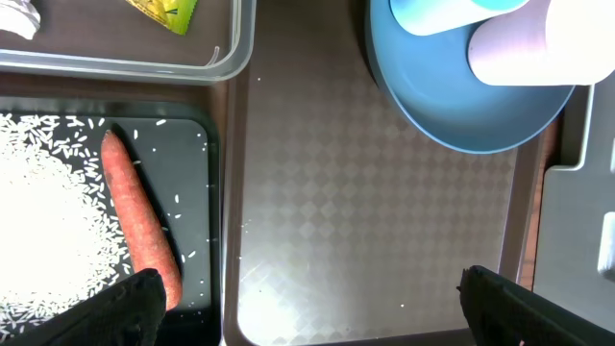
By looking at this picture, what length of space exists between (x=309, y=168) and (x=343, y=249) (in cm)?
8.0

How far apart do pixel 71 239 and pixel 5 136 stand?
0.080 metres

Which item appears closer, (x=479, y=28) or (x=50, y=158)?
(x=50, y=158)

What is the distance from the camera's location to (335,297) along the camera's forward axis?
11.18 inches

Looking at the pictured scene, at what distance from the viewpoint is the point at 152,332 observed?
0.091 meters

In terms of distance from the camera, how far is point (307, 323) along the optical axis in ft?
0.919

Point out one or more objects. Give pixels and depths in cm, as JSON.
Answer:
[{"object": "small orange carrot", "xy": [139, 231], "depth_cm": 21.5}, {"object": "shallow black rectangular tray", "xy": [211, 191], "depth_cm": 24.4}, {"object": "flat brown serving tray", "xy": [374, 221], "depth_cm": 28.3}]

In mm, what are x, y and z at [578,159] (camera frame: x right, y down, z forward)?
(261, -14, 301)

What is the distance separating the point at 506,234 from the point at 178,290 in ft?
1.044

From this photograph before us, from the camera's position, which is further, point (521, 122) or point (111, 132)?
point (521, 122)

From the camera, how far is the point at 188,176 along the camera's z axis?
23.9 cm

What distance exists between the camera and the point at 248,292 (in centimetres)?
26.2

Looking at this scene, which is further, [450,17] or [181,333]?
[181,333]

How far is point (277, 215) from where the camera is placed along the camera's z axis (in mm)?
259

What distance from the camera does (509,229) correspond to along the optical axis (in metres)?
0.321

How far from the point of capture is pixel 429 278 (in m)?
0.307

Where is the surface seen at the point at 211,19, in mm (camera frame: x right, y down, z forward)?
(-72, -113, 229)

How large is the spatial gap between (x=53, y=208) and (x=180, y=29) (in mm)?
154
